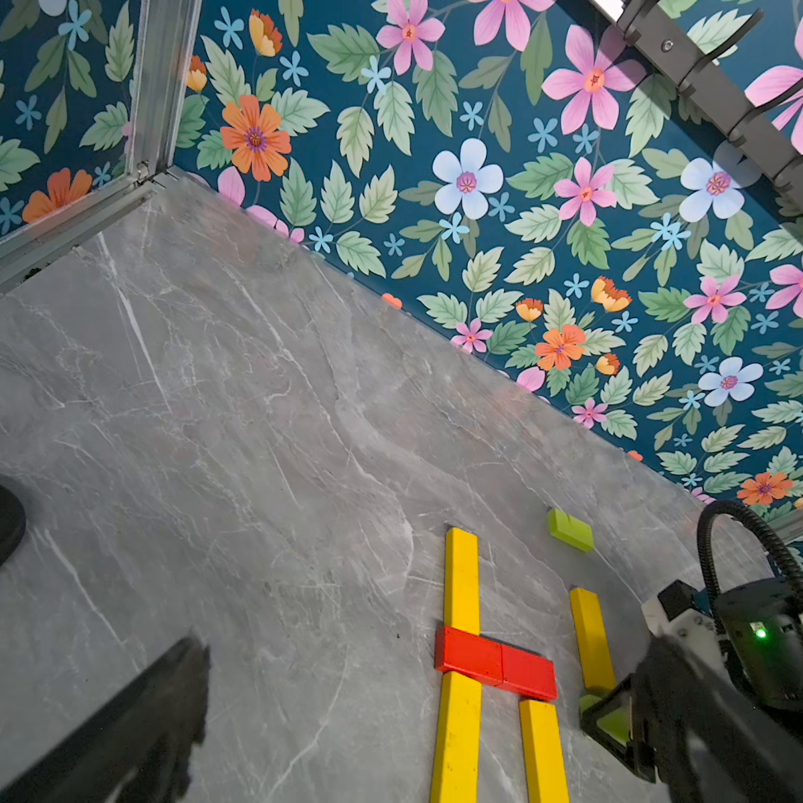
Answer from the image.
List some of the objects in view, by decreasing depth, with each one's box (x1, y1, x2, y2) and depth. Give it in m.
green block: [547, 509, 594, 551], 0.533 m
yellow block: [444, 528, 480, 635], 0.391 m
red block: [498, 645, 558, 702], 0.389 m
green block: [579, 694, 630, 745], 0.376 m
red block: [435, 626, 503, 687], 0.371 m
yellow block: [519, 699, 569, 803], 0.354 m
yellow block: [430, 672, 482, 803], 0.316 m

